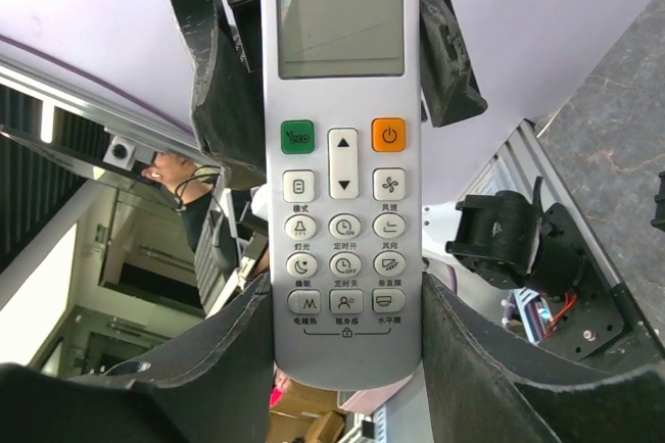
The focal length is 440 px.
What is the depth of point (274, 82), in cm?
12.7
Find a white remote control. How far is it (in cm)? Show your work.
Position in the image: (338, 28)
Edges: (270, 188), (420, 184)
Span in pixels = √((420 - 270)² + (188 - 184)²) = 150 px
True span ≈ 4.4 cm
Depth = focal length × true span / span in pixels = 440 × 4.4 / 150 = 12.9 cm
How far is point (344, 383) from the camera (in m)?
0.13
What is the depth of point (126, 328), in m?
4.71
